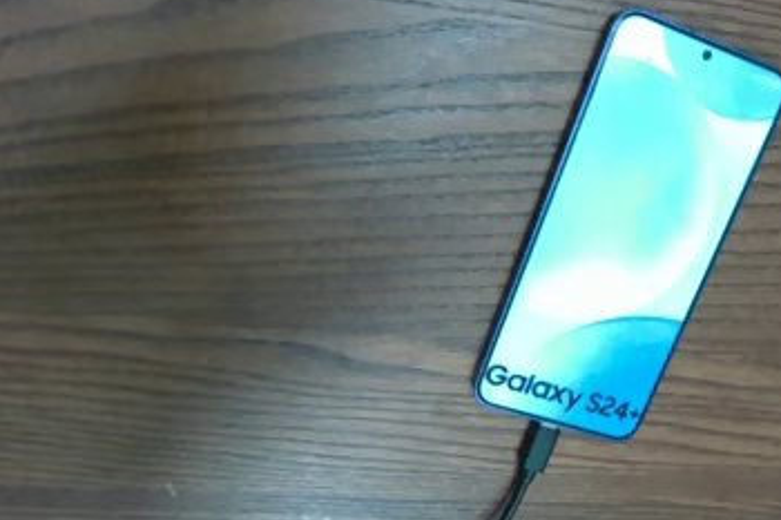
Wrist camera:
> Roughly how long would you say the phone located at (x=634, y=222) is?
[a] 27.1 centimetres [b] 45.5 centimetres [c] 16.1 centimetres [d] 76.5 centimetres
[c]
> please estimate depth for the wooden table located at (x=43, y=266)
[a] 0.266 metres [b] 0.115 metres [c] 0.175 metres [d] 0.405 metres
[a]
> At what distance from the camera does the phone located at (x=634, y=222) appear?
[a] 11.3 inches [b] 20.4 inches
[a]
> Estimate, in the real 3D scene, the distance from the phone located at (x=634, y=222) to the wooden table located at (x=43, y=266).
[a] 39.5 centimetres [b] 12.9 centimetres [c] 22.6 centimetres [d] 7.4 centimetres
[c]
